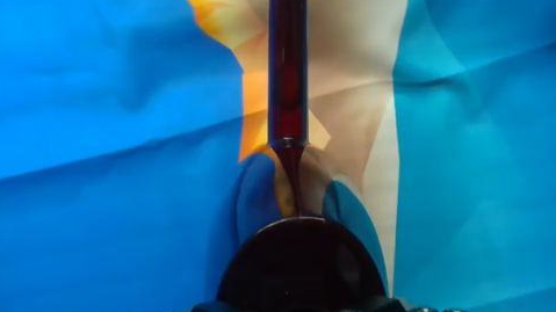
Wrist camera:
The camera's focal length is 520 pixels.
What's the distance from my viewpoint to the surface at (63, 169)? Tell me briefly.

Relative to the camera, the surface at (63, 169) sits at a depth of 42.8 centimeters.

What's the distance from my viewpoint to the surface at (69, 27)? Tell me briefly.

Relative to the camera, the surface at (69, 27) sits at a depth of 39.2 centimeters.

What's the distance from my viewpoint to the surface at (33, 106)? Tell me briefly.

Relative to the camera, the surface at (33, 106) sits at a depth of 41.2 centimeters.

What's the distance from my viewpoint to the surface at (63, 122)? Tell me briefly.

Relative to the camera, the surface at (63, 122) sits at a depth of 41.5 centimeters.

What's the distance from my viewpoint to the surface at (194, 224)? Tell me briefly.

Relative to the camera, the surface at (194, 224) sits at a depth of 44.3 centimeters.

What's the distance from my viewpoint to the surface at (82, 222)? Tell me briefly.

Relative to the camera, the surface at (82, 222) sits at a depth of 44.3 centimeters.

